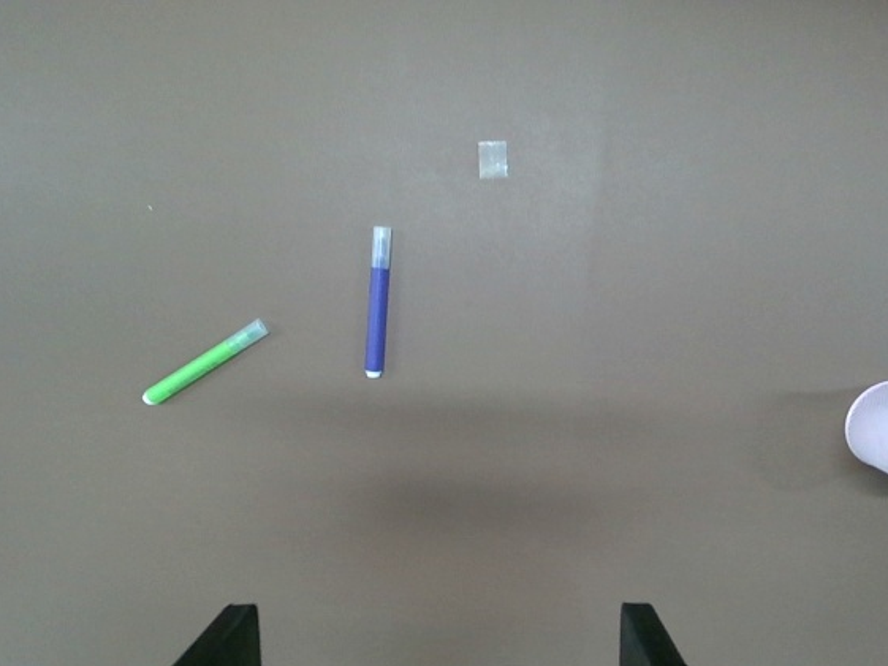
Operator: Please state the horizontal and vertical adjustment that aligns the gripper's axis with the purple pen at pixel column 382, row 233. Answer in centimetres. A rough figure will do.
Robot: Left by 7 cm, then up by 16 cm
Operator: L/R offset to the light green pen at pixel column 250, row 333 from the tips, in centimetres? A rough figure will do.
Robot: Left by 19 cm
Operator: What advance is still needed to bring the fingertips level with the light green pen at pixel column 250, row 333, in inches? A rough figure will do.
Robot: 15 in
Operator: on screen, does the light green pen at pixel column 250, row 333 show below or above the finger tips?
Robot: Above
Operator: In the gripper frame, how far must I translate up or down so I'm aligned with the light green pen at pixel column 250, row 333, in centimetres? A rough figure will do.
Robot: Up by 8 cm
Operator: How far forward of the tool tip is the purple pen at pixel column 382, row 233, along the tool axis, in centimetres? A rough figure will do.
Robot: 38 cm
